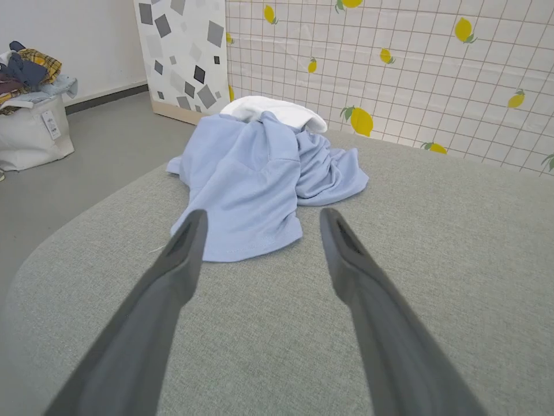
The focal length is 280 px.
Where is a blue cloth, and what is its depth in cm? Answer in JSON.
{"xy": [260, 166], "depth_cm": 31.2}
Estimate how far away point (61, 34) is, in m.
1.40
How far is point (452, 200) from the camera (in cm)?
32.7
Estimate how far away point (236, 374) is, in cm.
19.2
